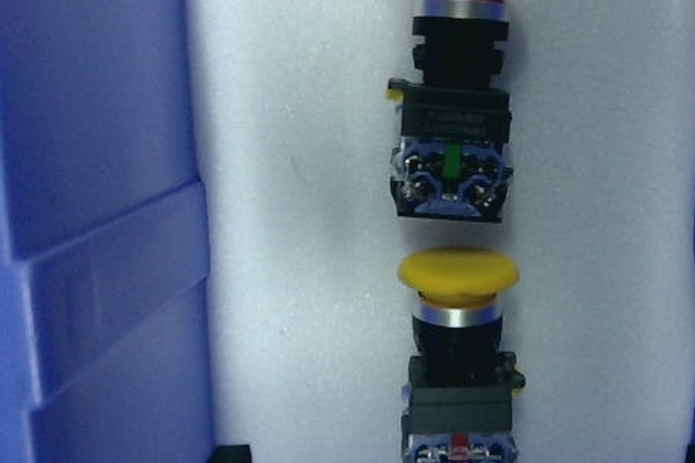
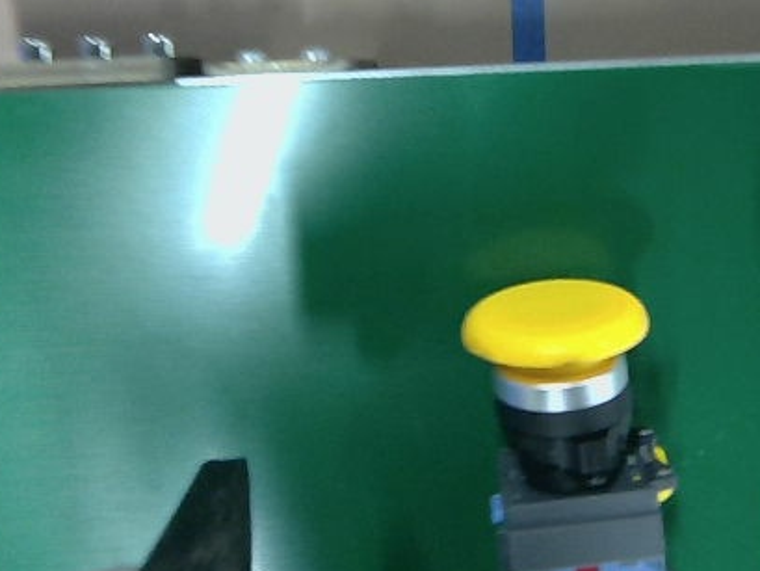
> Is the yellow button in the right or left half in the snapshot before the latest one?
right
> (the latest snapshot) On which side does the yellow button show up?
right
